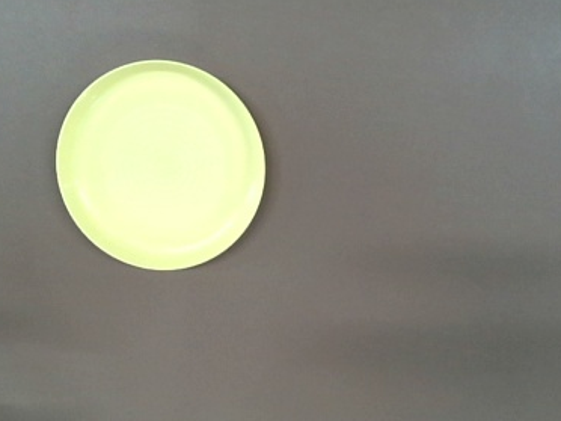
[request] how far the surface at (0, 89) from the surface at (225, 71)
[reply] distance from the surface at (0, 89) to the surface at (225, 71) is roughly 20 cm
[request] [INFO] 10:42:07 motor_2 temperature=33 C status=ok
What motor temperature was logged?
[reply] The logged motor temperature was 33 C.
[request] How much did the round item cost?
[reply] Can't tell from the photo.
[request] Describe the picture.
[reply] A round yellow-green plate sits on a plain grey surface, with nothing else around it.
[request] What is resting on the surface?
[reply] A plate is resting on the grey surface.
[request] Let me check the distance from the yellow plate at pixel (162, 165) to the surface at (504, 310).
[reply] The distance from the yellow plate at pixel (162, 165) to the surface at (504, 310) is 35 cm.
